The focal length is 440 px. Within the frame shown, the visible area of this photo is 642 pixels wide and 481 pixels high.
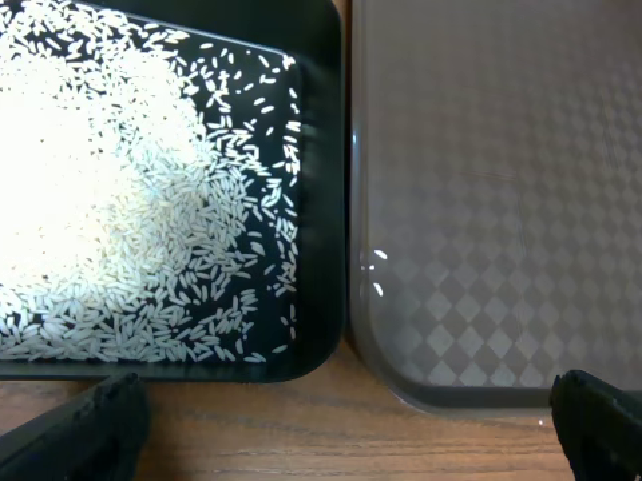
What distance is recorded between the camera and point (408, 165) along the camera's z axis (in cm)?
24.4

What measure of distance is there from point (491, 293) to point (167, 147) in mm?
180

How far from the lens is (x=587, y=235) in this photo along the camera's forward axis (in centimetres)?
26.6

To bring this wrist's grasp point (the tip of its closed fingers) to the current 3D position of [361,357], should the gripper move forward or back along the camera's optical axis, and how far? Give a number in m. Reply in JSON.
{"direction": "forward", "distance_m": 0.100}

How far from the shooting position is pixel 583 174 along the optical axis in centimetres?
28.4

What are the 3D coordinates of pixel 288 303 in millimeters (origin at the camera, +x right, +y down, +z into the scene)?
(-15, 29, 199)

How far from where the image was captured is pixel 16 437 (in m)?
0.067

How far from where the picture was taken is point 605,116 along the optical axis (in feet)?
1.025

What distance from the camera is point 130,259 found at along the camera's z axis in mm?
185

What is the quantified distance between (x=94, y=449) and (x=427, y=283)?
0.562ft

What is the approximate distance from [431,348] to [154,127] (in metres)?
0.169

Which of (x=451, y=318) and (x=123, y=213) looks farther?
(x=451, y=318)

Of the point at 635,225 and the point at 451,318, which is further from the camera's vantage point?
the point at 635,225

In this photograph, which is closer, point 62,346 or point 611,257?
point 62,346

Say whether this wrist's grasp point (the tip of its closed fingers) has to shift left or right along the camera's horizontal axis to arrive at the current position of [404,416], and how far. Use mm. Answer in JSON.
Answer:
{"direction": "right", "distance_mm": 33}

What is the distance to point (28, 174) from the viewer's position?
0.606 ft

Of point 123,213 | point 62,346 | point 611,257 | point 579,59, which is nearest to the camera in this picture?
point 62,346

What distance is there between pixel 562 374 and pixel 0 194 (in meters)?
0.277

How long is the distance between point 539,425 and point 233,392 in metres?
0.154

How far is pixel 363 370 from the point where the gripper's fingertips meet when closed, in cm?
10.7

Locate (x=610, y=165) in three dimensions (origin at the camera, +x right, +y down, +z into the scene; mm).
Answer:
(207, -54, 296)

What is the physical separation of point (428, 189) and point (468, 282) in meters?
0.056

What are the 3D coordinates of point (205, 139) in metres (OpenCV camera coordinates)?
(-0.055, -0.049, 0.213)

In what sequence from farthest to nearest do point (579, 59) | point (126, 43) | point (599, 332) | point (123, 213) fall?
point (579, 59)
point (599, 332)
point (126, 43)
point (123, 213)

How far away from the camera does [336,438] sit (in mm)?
185

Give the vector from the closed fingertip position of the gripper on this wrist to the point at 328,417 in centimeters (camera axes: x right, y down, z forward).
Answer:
(-0.2, 4.2, 9.2)

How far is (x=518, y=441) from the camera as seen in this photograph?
207 millimetres
